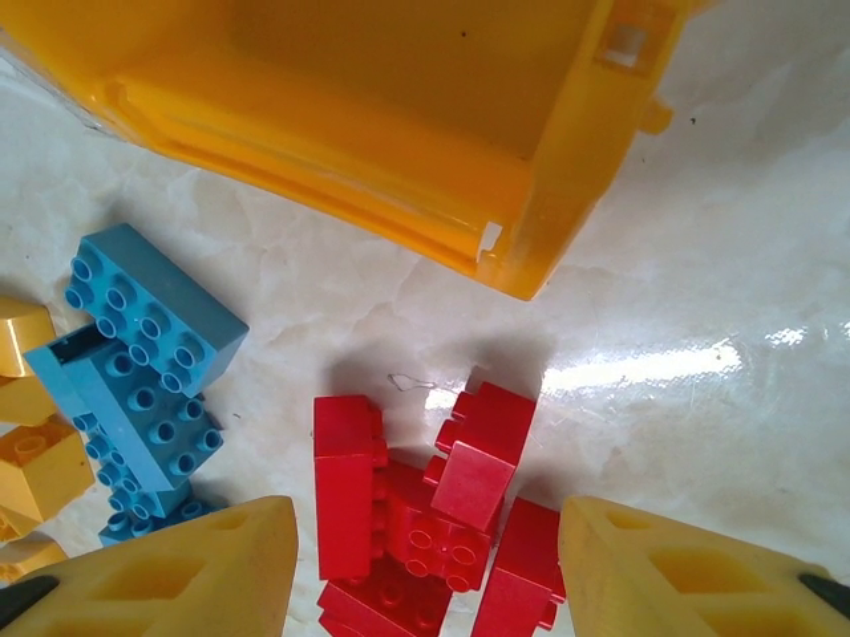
Which way the blue lego @ [142, 301] moves to reach the orange bin @ [461, 129], left or right in the image: right.
The way the orange bin @ [461, 129] must go, vertically in the frame, to land at the blue lego @ [142, 301] is down.
If the orange bin @ [461, 129] were picked up and set down at the blue brick @ [164, 431], it would have traveled across the image to the left.
